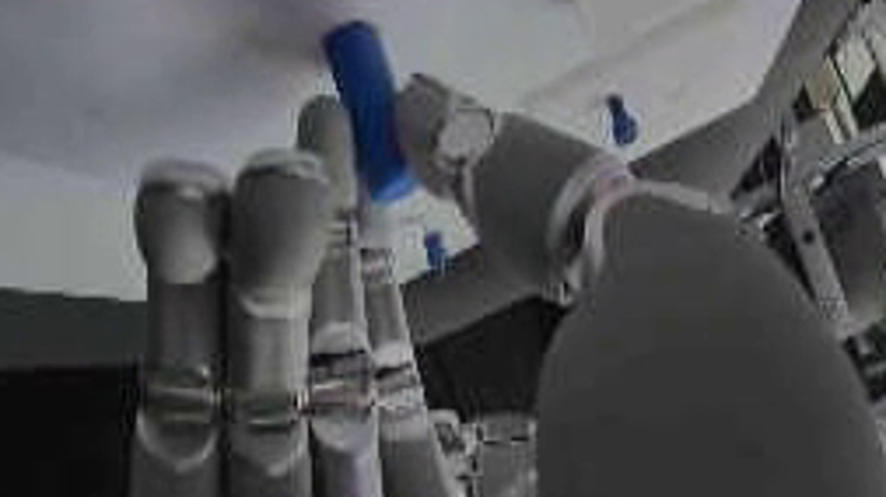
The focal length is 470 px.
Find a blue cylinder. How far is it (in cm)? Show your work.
Position in the image: (358, 57)
Edges: (348, 27), (397, 198)
Span in the image = sqrt((397 - 348)**2 + (198 - 27)**2) = 178 px
Physical span ~ 4.3 cm
Distance = focal length * physical span / span in the image = 470 * 4.3 / 178 = 11.4 cm
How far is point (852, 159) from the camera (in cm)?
111.8
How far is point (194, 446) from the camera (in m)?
0.075
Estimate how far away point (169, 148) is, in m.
0.144
